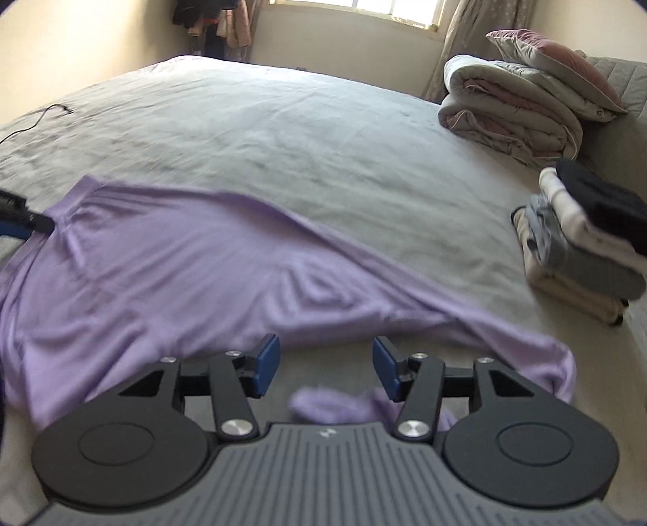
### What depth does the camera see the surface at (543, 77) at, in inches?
Roughly 24 in.

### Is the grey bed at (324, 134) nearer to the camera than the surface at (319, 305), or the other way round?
The surface at (319, 305).

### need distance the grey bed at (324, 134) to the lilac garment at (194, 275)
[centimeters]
Roughly 42 cm.

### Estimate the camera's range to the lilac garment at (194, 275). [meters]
Roughly 0.23 m.

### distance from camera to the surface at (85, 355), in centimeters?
Roughly 16 cm.

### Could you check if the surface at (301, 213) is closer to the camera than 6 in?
No.

